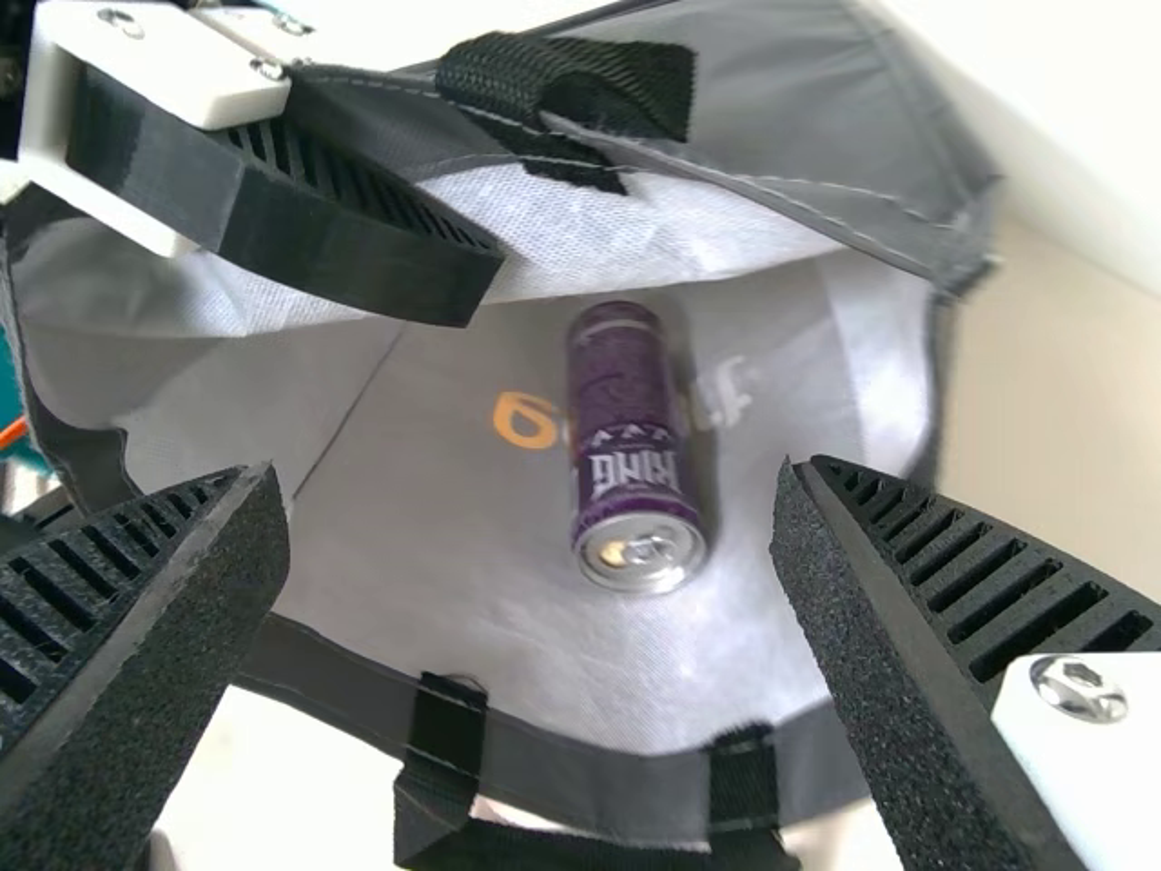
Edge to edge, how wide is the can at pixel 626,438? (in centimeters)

About 4.9 centimeters.

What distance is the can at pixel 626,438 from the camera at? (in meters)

About 0.307 meters.

